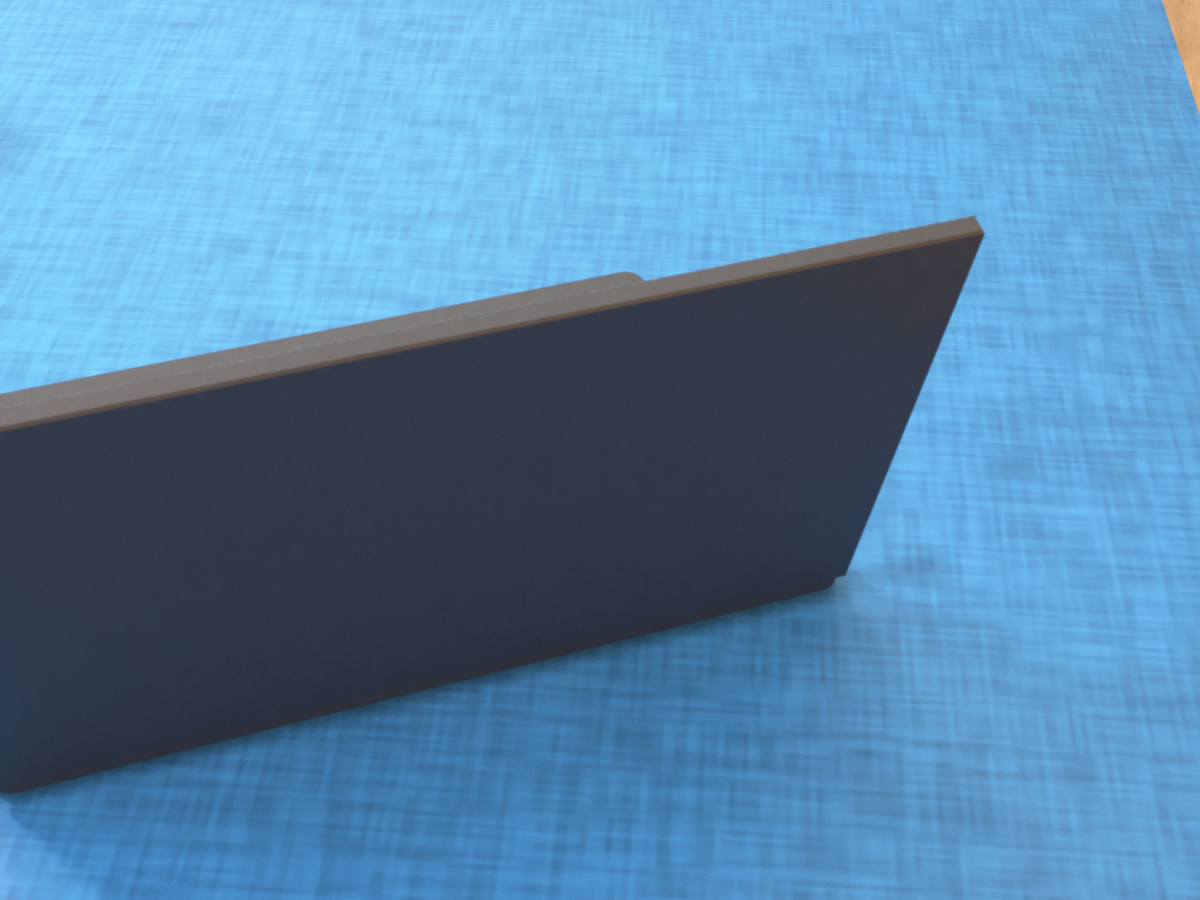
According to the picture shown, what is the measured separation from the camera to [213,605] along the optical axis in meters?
0.67

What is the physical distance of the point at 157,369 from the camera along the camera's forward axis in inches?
35.79

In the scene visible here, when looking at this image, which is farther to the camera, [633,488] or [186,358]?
[186,358]

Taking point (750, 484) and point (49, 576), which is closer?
point (49, 576)

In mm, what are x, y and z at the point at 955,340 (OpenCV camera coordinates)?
(169, -52, 958)

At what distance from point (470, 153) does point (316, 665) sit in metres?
0.43

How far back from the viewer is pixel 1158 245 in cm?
102.6

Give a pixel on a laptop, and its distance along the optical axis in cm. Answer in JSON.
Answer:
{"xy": [445, 493], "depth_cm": 66.3}

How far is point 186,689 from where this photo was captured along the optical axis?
709mm

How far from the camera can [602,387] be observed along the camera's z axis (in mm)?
644

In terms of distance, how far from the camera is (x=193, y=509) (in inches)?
24.46

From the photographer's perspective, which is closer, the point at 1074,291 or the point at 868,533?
the point at 868,533

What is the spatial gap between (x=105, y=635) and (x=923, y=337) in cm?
29.1

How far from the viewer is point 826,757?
29.48 inches

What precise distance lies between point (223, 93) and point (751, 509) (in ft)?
1.71

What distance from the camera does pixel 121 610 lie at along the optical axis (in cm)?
65.4

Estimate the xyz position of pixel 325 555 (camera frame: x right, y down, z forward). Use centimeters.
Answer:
(-9.1, 3.5, 66.9)

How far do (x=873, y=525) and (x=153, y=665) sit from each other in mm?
317
